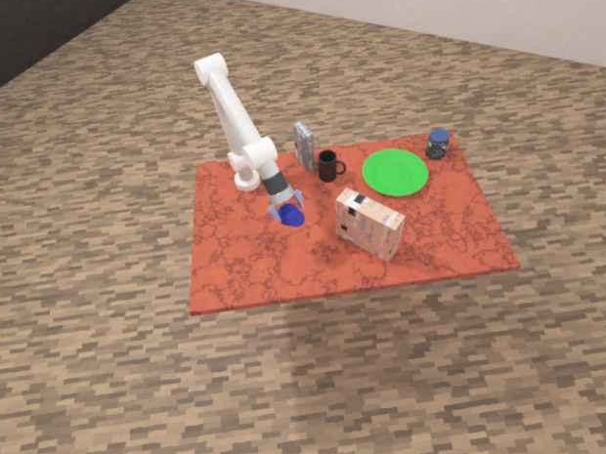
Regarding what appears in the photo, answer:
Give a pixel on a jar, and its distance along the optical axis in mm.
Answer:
(437, 144), 1497 mm

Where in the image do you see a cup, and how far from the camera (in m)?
(290, 215), 1.195 m

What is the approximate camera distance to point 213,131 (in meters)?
2.83

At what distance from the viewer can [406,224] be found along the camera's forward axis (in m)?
1.39

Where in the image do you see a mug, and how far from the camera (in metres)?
(328,169), 1.471 metres

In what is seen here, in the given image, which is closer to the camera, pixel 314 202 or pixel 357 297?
pixel 314 202

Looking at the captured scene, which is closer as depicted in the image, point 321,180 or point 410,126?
point 321,180

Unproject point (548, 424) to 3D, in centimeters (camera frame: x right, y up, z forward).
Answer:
(100.5, -80.7, 162.5)

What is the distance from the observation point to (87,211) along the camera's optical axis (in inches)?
96.82

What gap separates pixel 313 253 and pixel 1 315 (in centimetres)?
178.9

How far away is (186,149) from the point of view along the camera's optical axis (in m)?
2.73

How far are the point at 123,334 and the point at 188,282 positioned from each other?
39.1 cm

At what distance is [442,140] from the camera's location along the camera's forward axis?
1484 mm

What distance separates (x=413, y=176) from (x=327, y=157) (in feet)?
1.10

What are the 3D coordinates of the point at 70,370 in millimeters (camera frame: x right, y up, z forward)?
(-1089, -674, 1879)

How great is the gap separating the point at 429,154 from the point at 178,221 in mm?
1499

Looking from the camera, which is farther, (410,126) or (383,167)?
(410,126)

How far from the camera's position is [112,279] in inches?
84.99

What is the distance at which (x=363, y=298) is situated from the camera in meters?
2.00

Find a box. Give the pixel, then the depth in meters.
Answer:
(368, 224), 1.221 meters

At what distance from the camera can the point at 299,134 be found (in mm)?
1459
